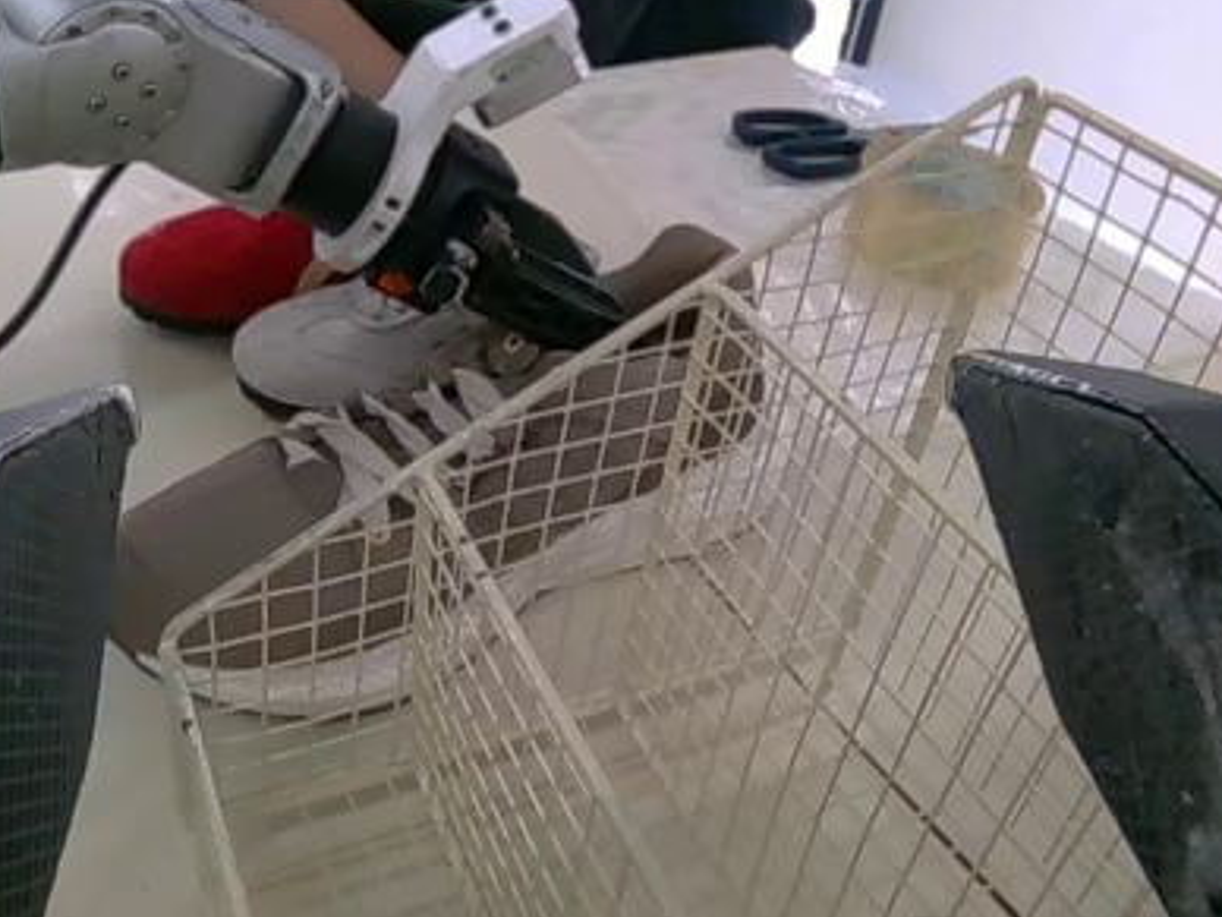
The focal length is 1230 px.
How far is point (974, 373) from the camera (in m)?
0.102
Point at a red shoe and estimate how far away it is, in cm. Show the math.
Position in the image: (206, 269)
Edge pixels: (121, 271), (307, 271)
Size in pixels = 307 - 121 = 186 px
Real size ≈ 8.4 cm
Distance from the camera = focal length · real size / size in pixels = 1230 · 8.4 / 186 = 55.5 cm
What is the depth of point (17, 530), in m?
0.078
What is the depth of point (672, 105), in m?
0.808
